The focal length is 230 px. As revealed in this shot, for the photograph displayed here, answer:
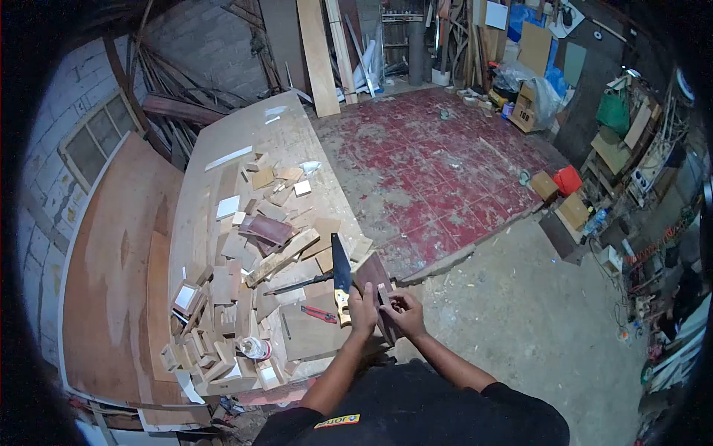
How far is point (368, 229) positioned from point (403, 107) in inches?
75.82

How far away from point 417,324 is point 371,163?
1.886 metres

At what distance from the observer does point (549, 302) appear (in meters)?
1.450

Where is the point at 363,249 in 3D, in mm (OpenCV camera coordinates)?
(-23, 76, 940)

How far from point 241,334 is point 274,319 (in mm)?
160

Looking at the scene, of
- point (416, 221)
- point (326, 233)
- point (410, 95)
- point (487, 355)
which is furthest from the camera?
point (410, 95)

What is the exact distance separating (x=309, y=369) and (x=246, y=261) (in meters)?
0.550

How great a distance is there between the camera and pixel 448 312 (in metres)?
1.484

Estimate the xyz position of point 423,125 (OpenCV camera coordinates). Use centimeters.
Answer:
(63.8, -124.2, 243.5)

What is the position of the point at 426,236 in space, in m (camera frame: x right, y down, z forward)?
(0.435, 0.039, 1.686)

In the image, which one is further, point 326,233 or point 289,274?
point 326,233

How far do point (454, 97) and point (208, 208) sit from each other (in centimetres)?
333.3

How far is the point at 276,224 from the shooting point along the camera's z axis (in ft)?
3.141

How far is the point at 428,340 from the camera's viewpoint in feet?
1.611

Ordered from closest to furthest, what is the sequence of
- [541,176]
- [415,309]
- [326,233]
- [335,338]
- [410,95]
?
[415,309], [335,338], [326,233], [541,176], [410,95]

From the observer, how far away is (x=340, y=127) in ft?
8.354

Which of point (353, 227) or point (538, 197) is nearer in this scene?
point (353, 227)

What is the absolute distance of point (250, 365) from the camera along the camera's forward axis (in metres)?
0.668

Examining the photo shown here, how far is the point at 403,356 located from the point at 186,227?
1.627 meters

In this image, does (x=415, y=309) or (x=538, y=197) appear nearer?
(x=415, y=309)

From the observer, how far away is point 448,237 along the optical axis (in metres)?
1.644

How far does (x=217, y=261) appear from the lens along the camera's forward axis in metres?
0.926

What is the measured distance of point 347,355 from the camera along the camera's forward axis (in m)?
0.442
